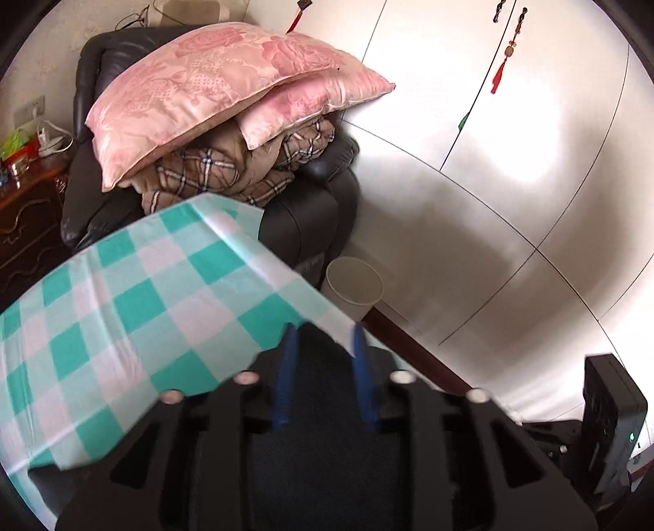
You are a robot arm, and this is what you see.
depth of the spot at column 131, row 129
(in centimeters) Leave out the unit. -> 28.7
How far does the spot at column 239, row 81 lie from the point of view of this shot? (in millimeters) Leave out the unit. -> 369
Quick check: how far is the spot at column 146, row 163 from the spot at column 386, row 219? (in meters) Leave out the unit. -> 0.798
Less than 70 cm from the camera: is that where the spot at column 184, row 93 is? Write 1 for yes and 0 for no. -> 1
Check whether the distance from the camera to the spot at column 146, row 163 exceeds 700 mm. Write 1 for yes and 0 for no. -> 0
